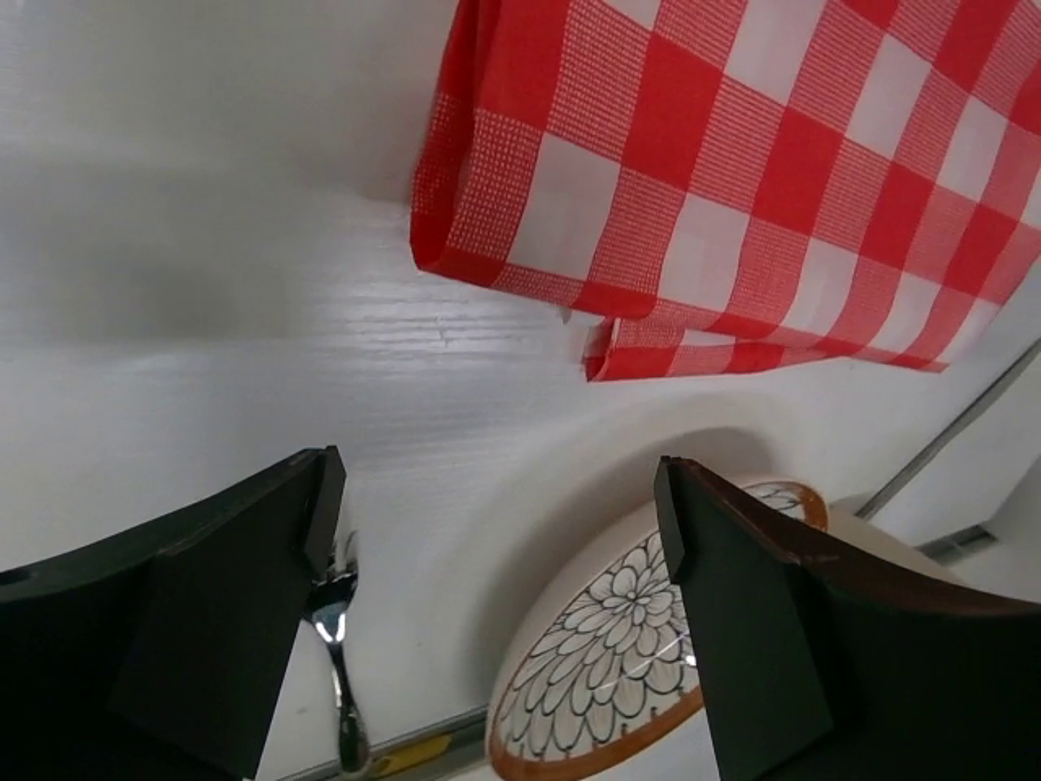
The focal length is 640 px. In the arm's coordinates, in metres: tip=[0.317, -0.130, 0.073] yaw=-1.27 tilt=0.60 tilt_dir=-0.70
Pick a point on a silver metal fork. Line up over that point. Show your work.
Silver metal fork: pixel (331, 597)
Going straight down, the gripper lands at: (404, 359)
Offset right in the picture ≈ -0.035 m
Offset up in the picture ≈ -0.090 m
Picture right, in the arm's axes = (cos(yaw), sin(yaw)) = (cos(-1.27), sin(-1.27)) = (0.296, -0.955)
Picture up, in the arm's axes = (-sin(yaw), cos(yaw)) = (0.955, 0.296)
Move = offset right × picture right + offset up × picture up = -0.035 × (0.296, -0.955) + (-0.090) × (0.955, 0.296) = (-0.096, 0.007) m
Goal = tip + move = (0.317, -0.130) + (-0.096, 0.007) = (0.221, -0.123) m
Distance to move = √((-0.096)² + 0.007²) = 0.096 m
Lined up to begin with (within 0.02 m)? 0.096 ≥ 0.02, so no
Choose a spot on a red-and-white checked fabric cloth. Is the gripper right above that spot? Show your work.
Red-and-white checked fabric cloth: pixel (760, 183)
Going straight down, the gripper lands at: (404, 359)
Offset right in the picture ≈ 0.113 m
Offset up in the picture ≈ 0.044 m
Picture right, in the arm's axes = (cos(yaw), sin(yaw)) = (cos(-1.27), sin(-1.27)) = (0.296, -0.955)
Picture up, in the arm's axes = (-sin(yaw), cos(yaw)) = (0.955, 0.296)
Move = offset right × picture right + offset up × picture up = 0.113 × (0.296, -0.955) + 0.044 × (0.955, 0.296) = (0.075, -0.095) m
Goal = tip + move = (0.317, -0.130) + (0.075, -0.095) = (0.392, -0.225) m
Distance to move = √(0.075² + (-0.095)²) = 0.121 m
Lined up (within 0.02 m)? 0.121 ≥ 0.02, so no
